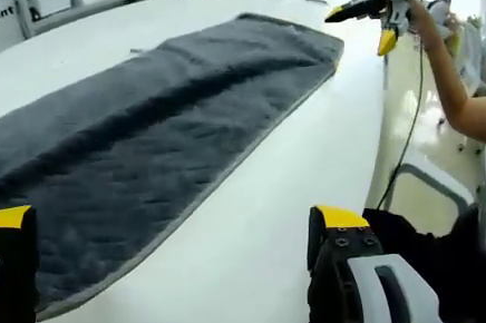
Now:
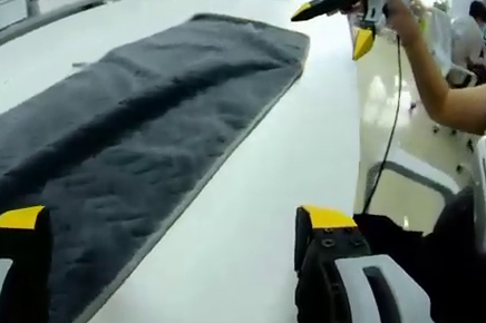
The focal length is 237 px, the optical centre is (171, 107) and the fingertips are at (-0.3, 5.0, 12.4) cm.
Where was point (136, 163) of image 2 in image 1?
[196, 129]
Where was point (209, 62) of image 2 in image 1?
[257, 56]
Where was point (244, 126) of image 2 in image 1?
[285, 108]
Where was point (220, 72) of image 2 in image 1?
[266, 65]
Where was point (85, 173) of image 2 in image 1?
[151, 136]
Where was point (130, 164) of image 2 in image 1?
[192, 130]
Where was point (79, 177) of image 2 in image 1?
[145, 140]
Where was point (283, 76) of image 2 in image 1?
[318, 72]
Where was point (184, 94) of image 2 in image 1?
[234, 80]
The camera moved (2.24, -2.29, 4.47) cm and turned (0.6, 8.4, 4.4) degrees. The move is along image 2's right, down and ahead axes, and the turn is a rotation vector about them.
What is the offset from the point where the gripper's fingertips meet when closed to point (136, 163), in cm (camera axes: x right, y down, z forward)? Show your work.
Match in image 1: (196, 129)
Lens distortion: small
With the camera's turn undone = (196, 129) rotated by (-0.6, -8.4, -4.4) degrees = (163, 131)
Shift in y = 131 − 163 = -32 px
Pixels from centre = 131 − 107 = 24 px
Depth = (focal length × move down − pixels from centre × move ahead) / shift = (237 × (-2.29) − 24 × 4.47) / (-32) = (-542.73 − 107.28) / (-32) = -650.01 / (-32) = 20.3 cm
Right of the camera = (x − centre x) × depth / focal length = (136 − 171) × 20.3 / 237 = -3.0 cm
Down from the camera = (y − centre y) × depth / focal length = (163 − 107) × 20.3 / 237 = 4.8 cm
From the fingertips = (right, down, depth) − fingertips = (-3.0, 4.8, 20.3) − (-0.3, 5.0, 12.4) = (-2.7, -0.2, 7.9) cm
If I closed now, would that point be between the fingertips? no
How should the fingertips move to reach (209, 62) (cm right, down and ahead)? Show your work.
Match in image 1: (257, 56)
Lens distortion: small
With the camera's turn undone = (257, 56) rotated by (-0.6, -8.4, -4.4) degrees = (215, 56)
Shift in x = 215 − 209 = 6 px, too small to triangulate
Depth by eye ≈ 32.1 cm
Right of the camera = (x − centre x) × depth / focal length = (209 − 171) × 32.1 / 237 = 5.1 cm
Down from the camera = (y − centre y) × depth / focal length = (62 − 107) × 32.1 / 237 = -6.1 cm
From the fingertips = (right, down, depth) − fingertips = (5.1, -6.1, 32.1) − (-0.3, 5.0, 12.4) = (5.4, -11.1, 19.7) cm
If I closed now, would that point be between the fingertips? no
